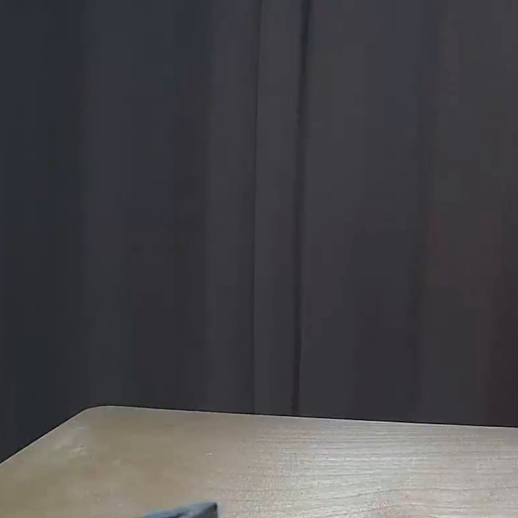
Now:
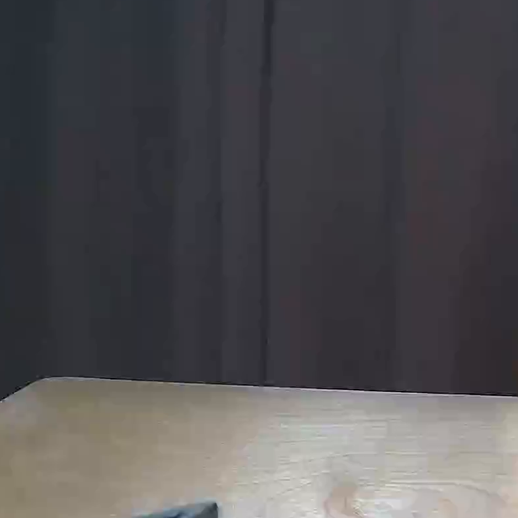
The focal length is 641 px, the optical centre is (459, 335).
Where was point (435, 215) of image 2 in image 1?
[467, 244]
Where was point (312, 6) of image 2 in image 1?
[348, 39]
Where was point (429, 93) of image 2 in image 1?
[462, 124]
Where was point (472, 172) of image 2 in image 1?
[504, 201]
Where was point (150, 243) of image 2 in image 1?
[187, 270]
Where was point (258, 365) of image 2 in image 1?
[291, 390]
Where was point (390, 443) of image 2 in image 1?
[435, 478]
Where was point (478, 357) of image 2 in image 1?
[509, 384]
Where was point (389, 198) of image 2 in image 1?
[422, 227]
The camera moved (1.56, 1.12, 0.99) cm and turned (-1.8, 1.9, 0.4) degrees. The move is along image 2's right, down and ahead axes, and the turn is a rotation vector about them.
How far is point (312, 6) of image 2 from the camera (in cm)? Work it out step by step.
In image 1: (348, 39)
Lens distortion: too large to triangulate
Depth by eye ~ 88.5 cm
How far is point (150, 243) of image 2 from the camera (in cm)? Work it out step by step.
In image 1: (187, 270)
Lens distortion: too large to triangulate
Depth by eye ~ 91.7 cm
